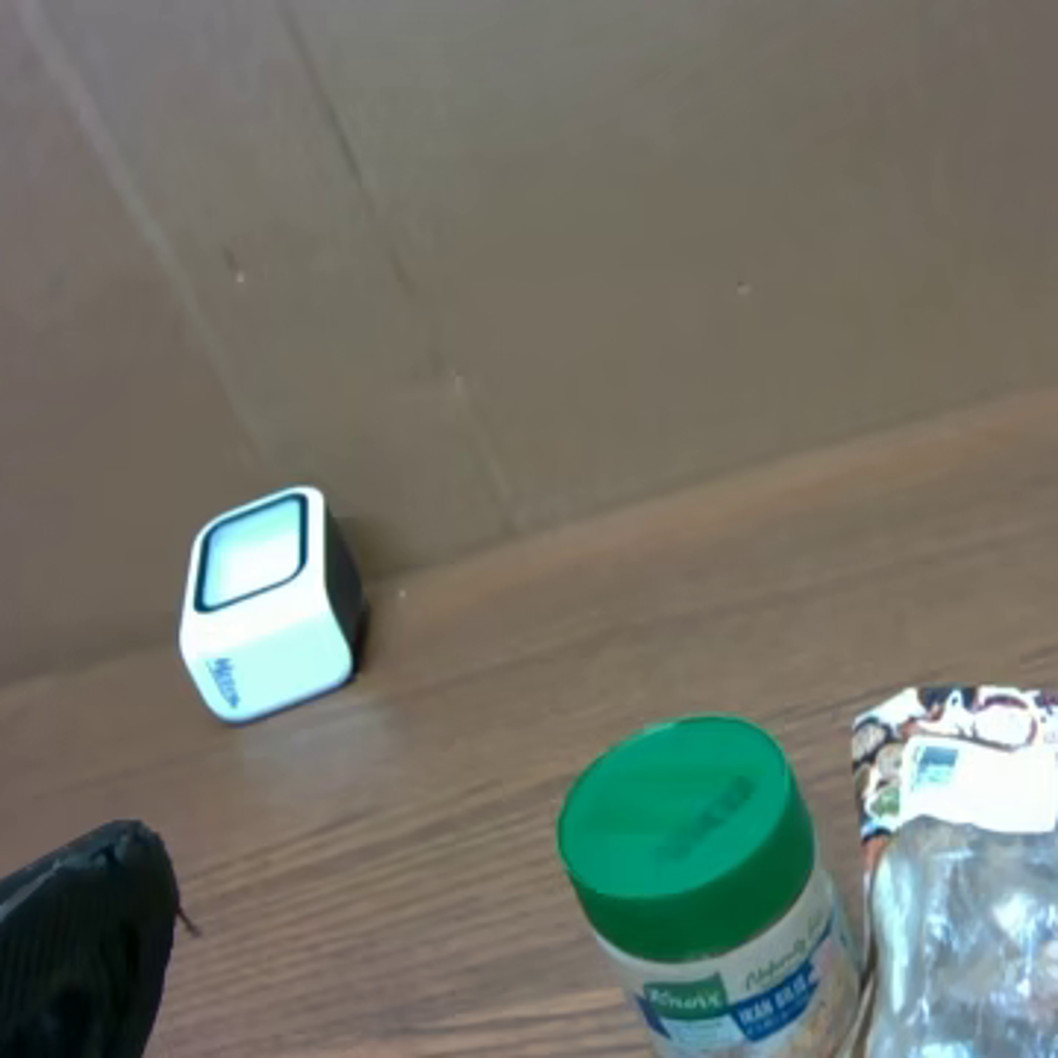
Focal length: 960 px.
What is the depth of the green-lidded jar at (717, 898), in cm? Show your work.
Actual size ≈ 5.7 cm
Endpoints: (601, 937), (818, 865)
Apparent size = sqrt((818 - 601)^2 + (937 - 865)^2) = 229 px
Depth = focal length * actual size / apparent size = 960 * 5.7 / 229 = 23.9 cm
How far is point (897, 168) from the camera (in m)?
0.54
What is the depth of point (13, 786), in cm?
58.2
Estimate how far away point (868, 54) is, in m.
0.51
